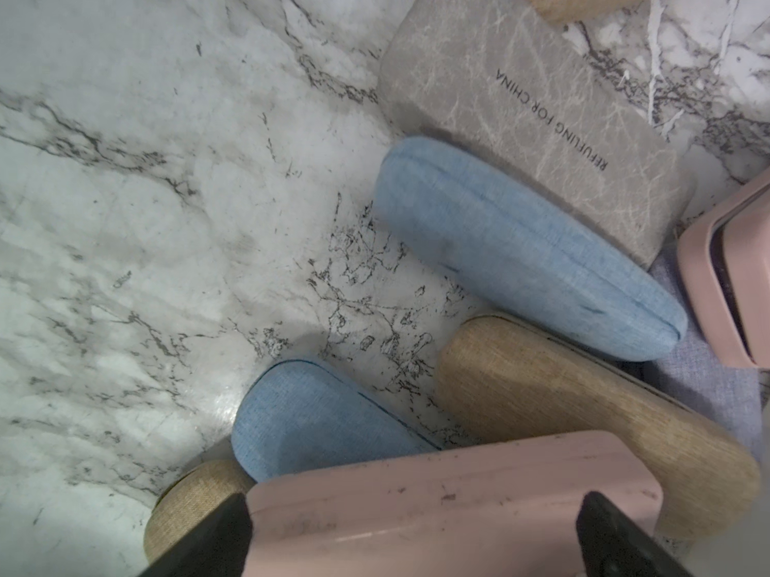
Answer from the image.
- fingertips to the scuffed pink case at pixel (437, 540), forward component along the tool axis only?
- 0.3 inches
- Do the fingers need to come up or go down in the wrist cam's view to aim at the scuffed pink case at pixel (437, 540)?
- down
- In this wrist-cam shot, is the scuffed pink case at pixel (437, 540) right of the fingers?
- yes
